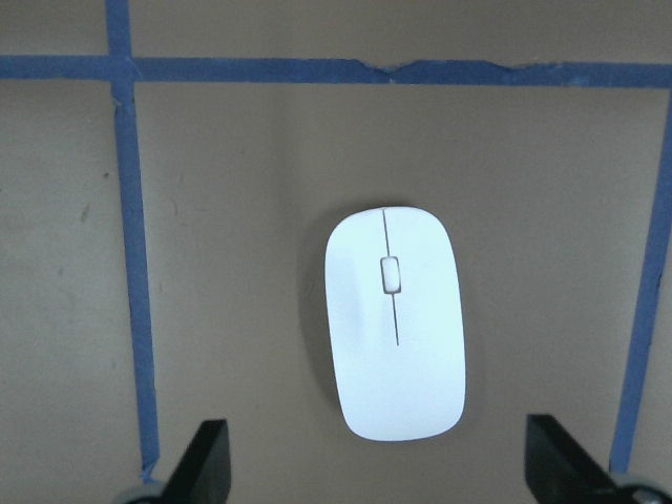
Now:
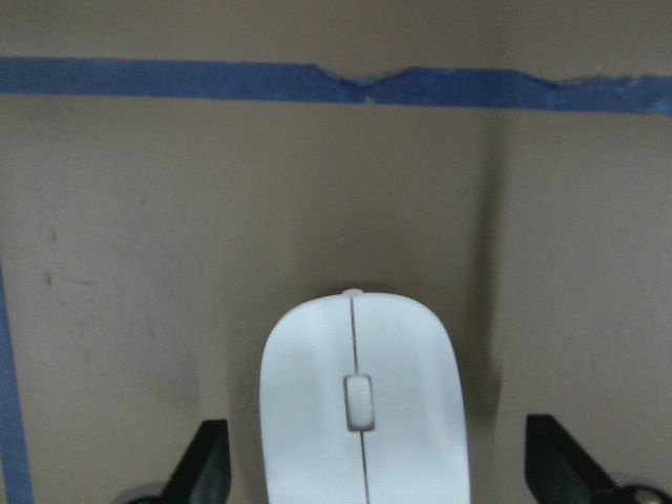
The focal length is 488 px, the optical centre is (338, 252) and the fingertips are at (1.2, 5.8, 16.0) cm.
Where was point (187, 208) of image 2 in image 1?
[272, 155]
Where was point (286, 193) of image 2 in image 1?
[339, 144]
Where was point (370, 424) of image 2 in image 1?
[398, 288]
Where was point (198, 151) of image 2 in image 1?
[281, 118]
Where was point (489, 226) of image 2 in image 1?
[471, 162]
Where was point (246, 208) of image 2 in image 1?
[312, 154]
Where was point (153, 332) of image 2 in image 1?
[246, 241]
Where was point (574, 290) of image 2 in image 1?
[527, 204]
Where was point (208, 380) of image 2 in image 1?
[284, 274]
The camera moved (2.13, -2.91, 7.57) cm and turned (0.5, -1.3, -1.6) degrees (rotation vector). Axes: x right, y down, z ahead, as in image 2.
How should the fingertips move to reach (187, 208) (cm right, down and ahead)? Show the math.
Match in image 1: (272, 155)
Lens distortion: small
Corrected for the turn = (272, 155) rotated by (-0.5, 1.3, 1.6) degrees = (286, 158)
Parallax in x = 286 - 187 = 99 px
Pixels from centre = 286 - 338 = -52 px
Depth = (focal length · move right - pixels from centre · move ahead) / parallax = (488 · 2.13 - (-52) · 7.57) / 99 = (1039.44 - (-393.64)) / 99 = 1433.08 / 99 = 14.5 cm
Right of the camera = (x - centre x) · depth / focal length = (187 - 338) · 14.5 / 488 = -4.5 cm
Down from the camera = (y - centre y) · depth / focal length = (208 - 252) · 14.5 / 488 = -1.3 cm
Offset = (right, down, depth) - fingertips = (-4.5, -1.3, 14.5) - (1.2, 5.8, 16.0) = (-5.7, -7.1, -1.5) cm
Would closing now pinch that exact spot? no
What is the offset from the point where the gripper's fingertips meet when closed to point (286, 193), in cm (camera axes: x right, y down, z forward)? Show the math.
Match in image 1: (339, 144)
Lens distortion: small
Corrected for the turn = (339, 144) rotated by (-0.5, 1.3, 1.6) degrees = (353, 149)
Parallax in x = 353 - 286 = 67 px
Pixels from centre = 353 - 338 = 15 px
Depth = (focal length · move right - pixels from centre · move ahead) / parallax = (488 · 2.13 - 15 · 7.57) / 67 = (1039.44 - 113.55) / 67 = 925.89 / 67 = 13.8 cm
Right of the camera = (x - centre x) · depth / focal length = (286 - 338) · 13.8 / 488 = -1.5 cm
Down from the camera = (y - centre y) · depth / focal length = (193 - 252) · 13.8 / 488 = -1.7 cm
Offset = (right, down, depth) - fingertips = (-1.5, -1.7, 13.8) - (1.2, 5.8, 16.0) = (-2.7, -7.5, -2.2) cm
Would closing now pinch that exact spot? no
